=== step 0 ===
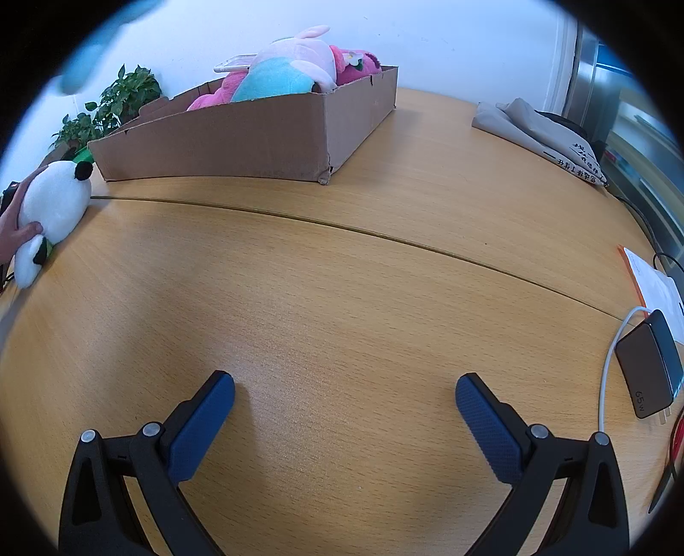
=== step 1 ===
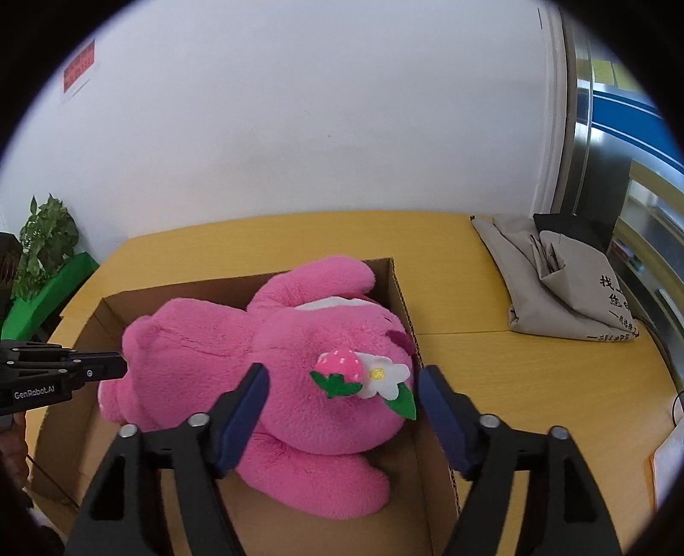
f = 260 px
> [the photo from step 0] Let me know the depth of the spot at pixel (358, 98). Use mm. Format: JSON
{"estimate_mm": 197}
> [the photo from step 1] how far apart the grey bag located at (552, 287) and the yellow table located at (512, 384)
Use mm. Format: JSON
{"estimate_mm": 164}
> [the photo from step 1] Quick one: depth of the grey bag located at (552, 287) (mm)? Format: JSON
{"estimate_mm": 291}
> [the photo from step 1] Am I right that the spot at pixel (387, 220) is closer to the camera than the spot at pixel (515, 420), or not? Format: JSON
{"estimate": false}
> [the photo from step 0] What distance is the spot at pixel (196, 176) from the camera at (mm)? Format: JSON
{"estimate_mm": 232}
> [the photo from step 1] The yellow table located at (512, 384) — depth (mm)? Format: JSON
{"estimate_mm": 242}
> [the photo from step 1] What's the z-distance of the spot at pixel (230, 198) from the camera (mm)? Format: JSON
{"estimate_mm": 599}
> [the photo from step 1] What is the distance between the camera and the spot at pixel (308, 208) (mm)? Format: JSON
{"estimate_mm": 618}
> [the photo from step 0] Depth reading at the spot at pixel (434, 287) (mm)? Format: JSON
{"estimate_mm": 143}
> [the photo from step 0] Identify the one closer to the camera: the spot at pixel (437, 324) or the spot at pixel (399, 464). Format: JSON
{"estimate": "spot at pixel (399, 464)"}
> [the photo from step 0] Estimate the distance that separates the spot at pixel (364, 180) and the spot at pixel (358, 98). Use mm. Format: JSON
{"estimate_mm": 89}
